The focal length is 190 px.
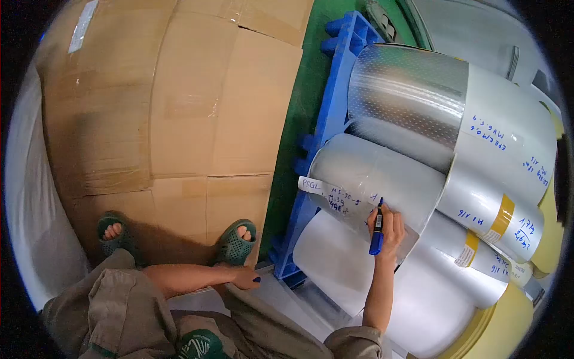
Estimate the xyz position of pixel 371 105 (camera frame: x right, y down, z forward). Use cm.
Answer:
(24.1, -21.9, 46.5)

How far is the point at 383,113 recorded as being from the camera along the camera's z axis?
441 mm

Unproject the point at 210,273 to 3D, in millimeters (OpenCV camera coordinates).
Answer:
(-155, 185, 311)

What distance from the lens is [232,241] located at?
0.446 metres

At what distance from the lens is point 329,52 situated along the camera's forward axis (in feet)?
1.757

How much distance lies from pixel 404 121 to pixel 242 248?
21.55 inches

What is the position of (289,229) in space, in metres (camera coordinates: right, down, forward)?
(0.006, 0.177, 0.658)

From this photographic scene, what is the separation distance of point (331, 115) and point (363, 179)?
220 mm

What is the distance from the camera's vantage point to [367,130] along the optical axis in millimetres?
521

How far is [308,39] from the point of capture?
0.500 meters

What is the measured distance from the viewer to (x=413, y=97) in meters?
0.348

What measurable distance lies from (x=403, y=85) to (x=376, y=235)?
0.376 meters

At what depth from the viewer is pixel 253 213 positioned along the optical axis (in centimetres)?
48.4

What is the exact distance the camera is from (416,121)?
14.36 inches

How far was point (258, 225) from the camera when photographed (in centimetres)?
52.1

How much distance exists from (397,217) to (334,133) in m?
0.333

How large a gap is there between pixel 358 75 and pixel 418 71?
0.190m
